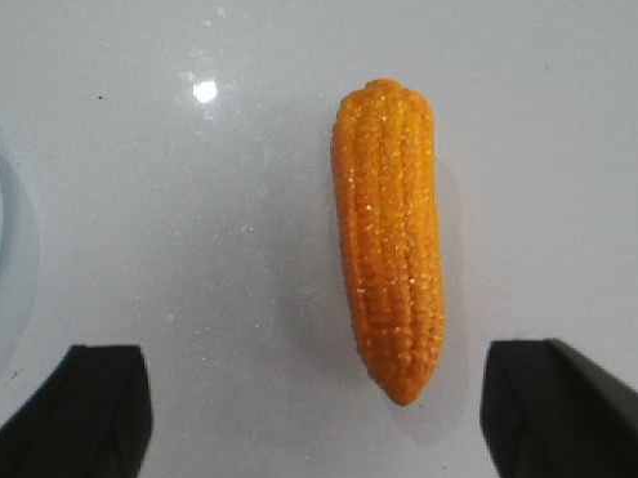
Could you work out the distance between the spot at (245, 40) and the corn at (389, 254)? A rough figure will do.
158 millimeters

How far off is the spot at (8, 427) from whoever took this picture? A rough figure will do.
88 millimeters

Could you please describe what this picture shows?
The picture shows an orange-yellow ear of corn lying on a plain grey surface, with two dark, blurry gripper fingers at the bottom and part of a pale, rounded object at the left edge.

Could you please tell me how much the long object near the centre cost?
I'm sorry, but I can't tell its price from the photo.

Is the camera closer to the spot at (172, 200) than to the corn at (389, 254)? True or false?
False

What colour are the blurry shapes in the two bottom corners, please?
They are black.

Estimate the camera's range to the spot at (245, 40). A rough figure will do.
343 millimeters

